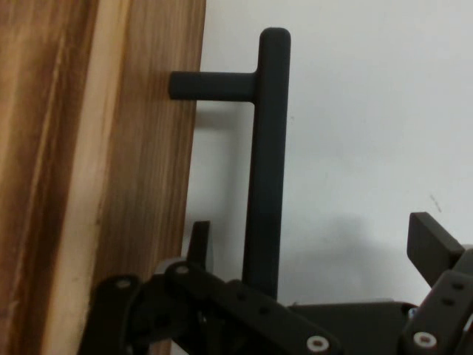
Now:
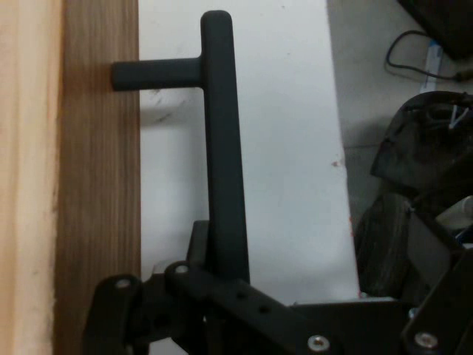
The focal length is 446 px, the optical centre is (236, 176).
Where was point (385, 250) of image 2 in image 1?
out of view
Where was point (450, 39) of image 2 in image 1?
out of view
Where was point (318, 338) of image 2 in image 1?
on the gripper
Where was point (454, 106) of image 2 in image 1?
out of view
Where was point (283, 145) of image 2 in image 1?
out of view
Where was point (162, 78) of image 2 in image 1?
moved
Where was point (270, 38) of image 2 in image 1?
out of view
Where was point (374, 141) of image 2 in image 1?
out of view
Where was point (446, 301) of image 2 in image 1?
on the gripper
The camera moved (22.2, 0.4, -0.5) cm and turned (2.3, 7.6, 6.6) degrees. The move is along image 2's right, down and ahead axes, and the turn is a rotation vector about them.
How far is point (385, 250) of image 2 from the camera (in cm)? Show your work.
Same point in image 1: out of view, so can't triangulate
Depth ≈ 62.3 cm
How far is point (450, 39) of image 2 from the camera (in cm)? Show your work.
Same point in image 1: out of view, so can't triangulate
Depth ≈ 84.1 cm
